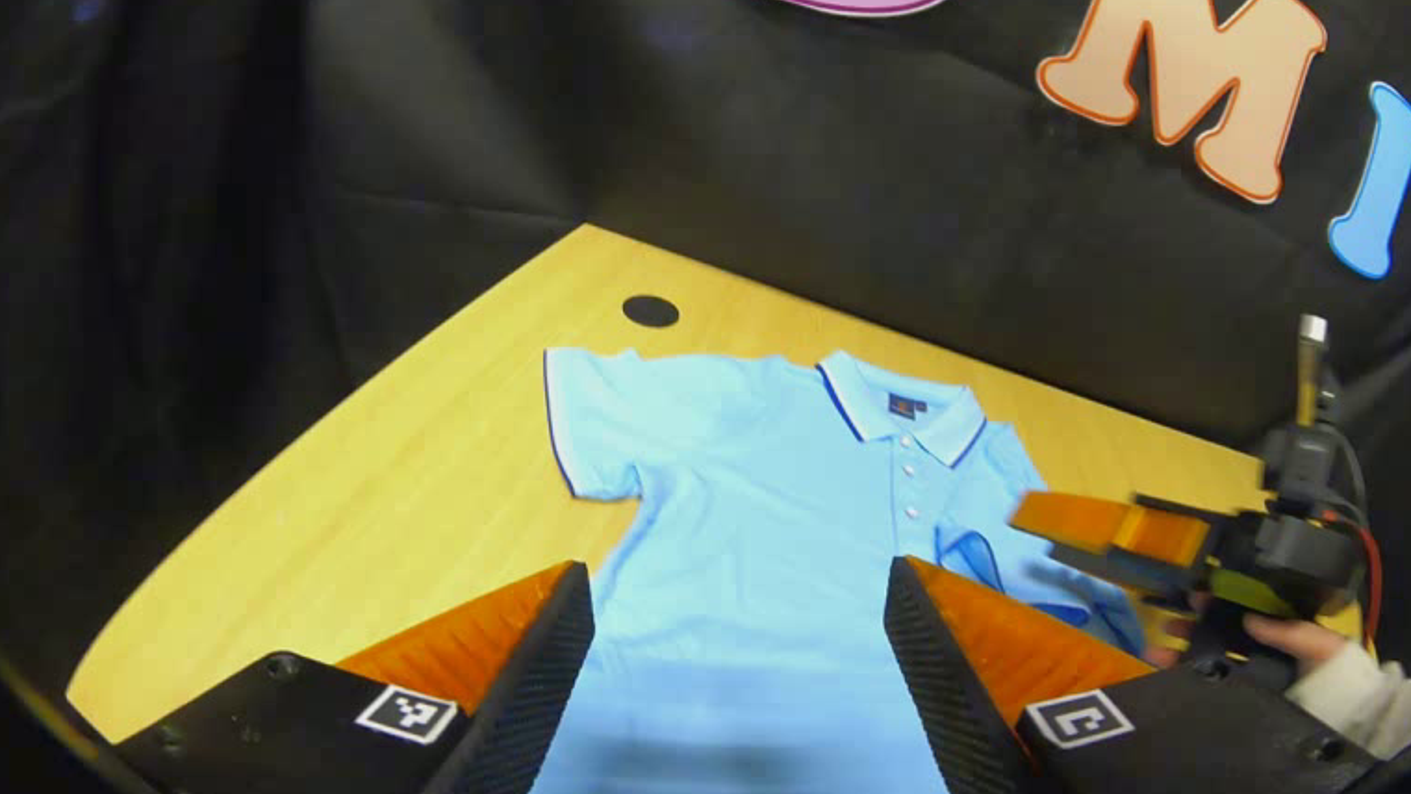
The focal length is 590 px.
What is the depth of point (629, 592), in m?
0.28
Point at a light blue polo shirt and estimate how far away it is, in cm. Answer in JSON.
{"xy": [863, 462], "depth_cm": 42.5}
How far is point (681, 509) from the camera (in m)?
0.34
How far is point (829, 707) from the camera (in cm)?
24.3
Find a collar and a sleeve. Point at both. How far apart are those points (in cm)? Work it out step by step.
Collar: pixel (863, 384), depth ~ 50.0 cm
Sleeve: pixel (640, 407), depth ~ 41.1 cm
Gap in the image plane ~ 17.4 cm
Depth gap = 50.0 - 41.1 = 8.9 cm
Straight-line distance = sqrt(gap in the image plane**2 + depth gap**2) = sqrt(17.4**2 + 8.9**2) = 19.5 cm
